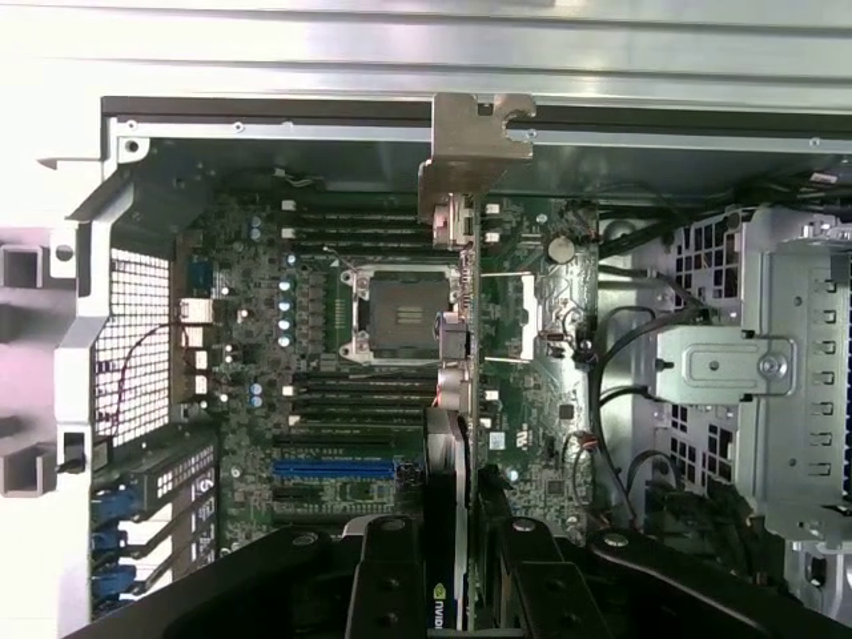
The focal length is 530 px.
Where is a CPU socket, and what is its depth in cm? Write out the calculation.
Location: (397, 298)
Edges: (400, 265), (400, 365)
Span in pixels = 365 - 265 = 100 px
Real span ≈ 7.5 cm
Distance = focal length × real span / span in pixels = 530 × 7.5 / 100 = 39.8 cm
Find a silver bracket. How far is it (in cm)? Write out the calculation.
Location: (708, 365)
Edges: (656, 365), (792, 365)
Span in pixels = 792 - 656 = 136 px
Real span ≈ 8.5 cm
Distance = focal length × real span / span in pixels = 530 × 8.5 / 136 = 33.1 cm
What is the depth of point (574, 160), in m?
0.281
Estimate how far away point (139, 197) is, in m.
0.266
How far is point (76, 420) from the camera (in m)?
0.244
